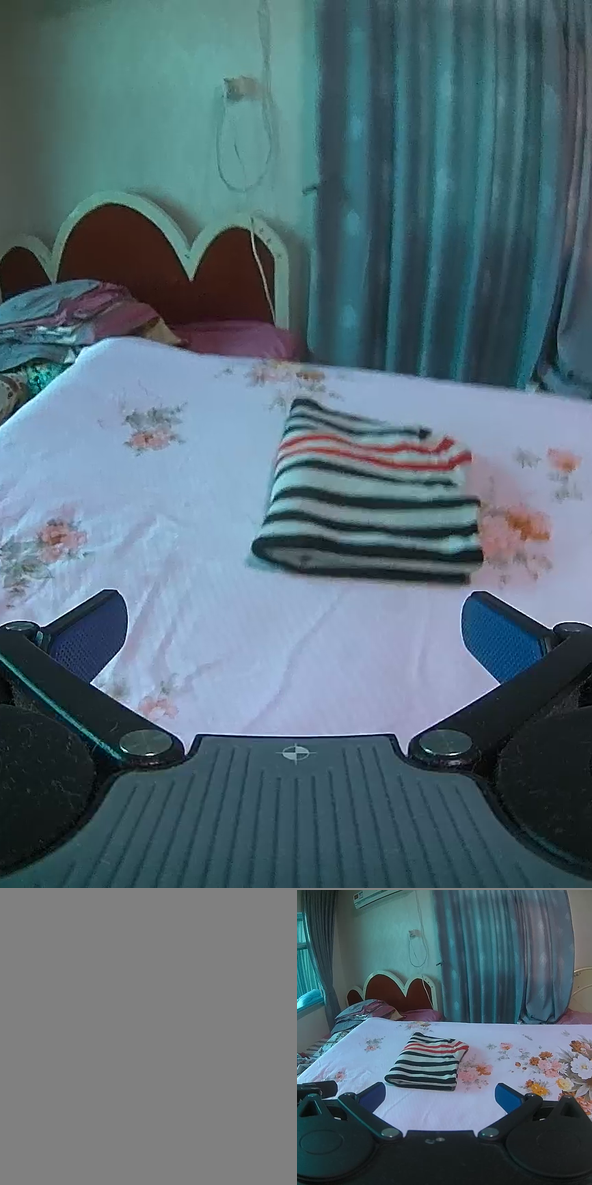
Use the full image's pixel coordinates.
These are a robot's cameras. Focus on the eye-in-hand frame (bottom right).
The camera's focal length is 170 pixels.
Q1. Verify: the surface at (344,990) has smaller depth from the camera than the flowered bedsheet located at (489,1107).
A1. no

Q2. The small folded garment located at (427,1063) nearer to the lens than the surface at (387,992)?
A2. yes

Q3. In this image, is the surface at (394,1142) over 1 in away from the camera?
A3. yes

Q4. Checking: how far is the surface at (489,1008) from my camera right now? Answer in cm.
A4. 182.6 cm

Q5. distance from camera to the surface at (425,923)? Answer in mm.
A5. 1648 mm

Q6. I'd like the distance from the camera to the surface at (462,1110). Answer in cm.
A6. 40.4 cm

